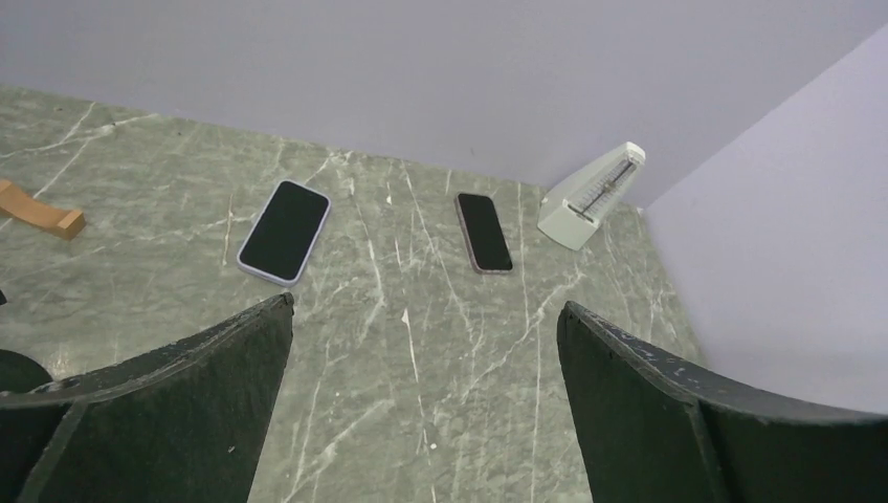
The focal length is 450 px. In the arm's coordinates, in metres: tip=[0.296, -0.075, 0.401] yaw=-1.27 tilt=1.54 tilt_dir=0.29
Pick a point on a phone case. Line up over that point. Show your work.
Phone case: pixel (250, 269)
Spot straight below the gripper: (258, 494)
Error right in the image ~ -0.069 m
Error up in the image ~ 0.230 m
Image right, in the arm's axes = (cos(yaw), sin(yaw)) = (cos(-1.27), sin(-1.27)) = (0.296, -0.955)
Image up, in the arm's axes = (-sin(yaw), cos(yaw)) = (0.955, 0.296)
Move = error right * image right + error up * image up = -0.069 * (0.296, -0.955) + 0.230 * (0.955, 0.296) = (0.199, 0.134) m
New position = tip + move = (0.296, -0.075) + (0.199, 0.134) = (0.495, 0.059) m
Distance to move = sqrt(0.199**2 + 0.134**2) = 0.240 m
Already lined up (within 0.02 m)? 0.240 >= 0.02, so no
